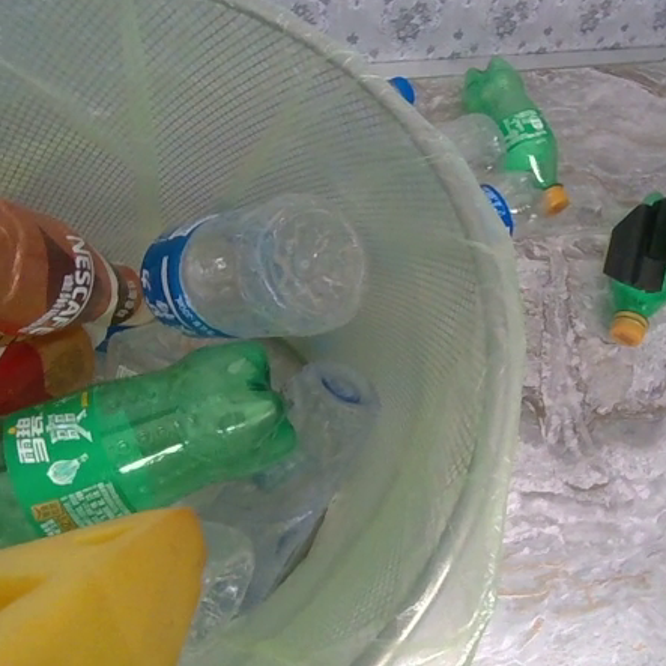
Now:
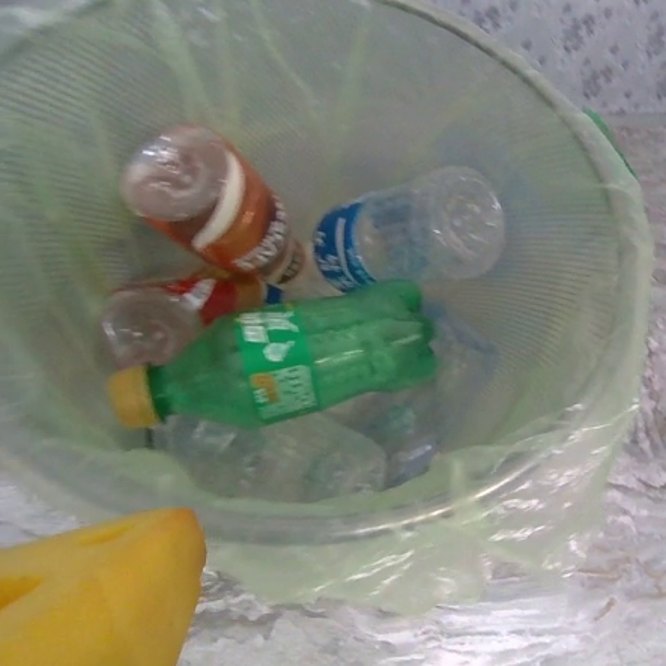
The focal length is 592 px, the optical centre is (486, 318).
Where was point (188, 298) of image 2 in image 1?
out of view
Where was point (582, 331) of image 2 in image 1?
[443, 445]
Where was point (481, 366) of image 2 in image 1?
[361, 419]
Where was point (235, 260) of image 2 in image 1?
[24, 328]
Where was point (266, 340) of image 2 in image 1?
[47, 459]
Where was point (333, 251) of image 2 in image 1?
[161, 297]
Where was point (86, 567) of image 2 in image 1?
on the gripper
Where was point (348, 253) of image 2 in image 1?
[177, 301]
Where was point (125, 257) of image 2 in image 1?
out of view
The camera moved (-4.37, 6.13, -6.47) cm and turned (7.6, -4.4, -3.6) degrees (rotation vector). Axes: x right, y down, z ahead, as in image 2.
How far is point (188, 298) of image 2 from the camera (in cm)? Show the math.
In image 1: out of view, so can't triangulate
Estimated depth ~ 31.5 cm
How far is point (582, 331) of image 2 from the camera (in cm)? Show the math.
In image 1: (443, 445)
Lens distortion: small
Corrected for the turn = (443, 445) rotated by (-7.6, 4.4, 3.6) degrees = (477, 528)
Disparity in y = 528 - 331 = 197 px
Pixels from centre = 528 - 318 = 210 px
Depth = (focal length * move down - pixels from centre * move ahead) / disparity = (592 * 6.13 - 210 * (-6.47)) / 197 = (3628.96 - (-1358.7)) / 197 = 4987.66 / 197 = 25.3 cm
